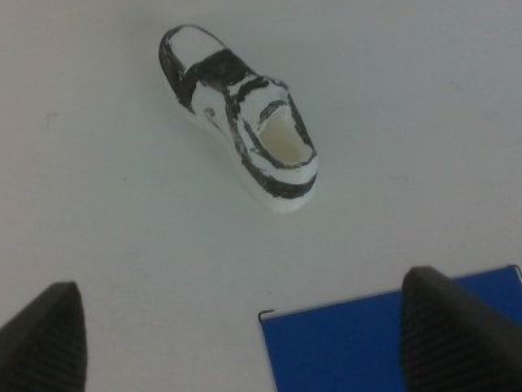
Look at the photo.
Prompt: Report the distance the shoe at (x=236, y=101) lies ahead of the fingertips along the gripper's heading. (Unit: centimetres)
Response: 28.1 centimetres.

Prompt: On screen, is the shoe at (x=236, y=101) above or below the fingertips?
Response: Above.

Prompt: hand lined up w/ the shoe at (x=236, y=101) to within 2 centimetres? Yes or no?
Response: No.

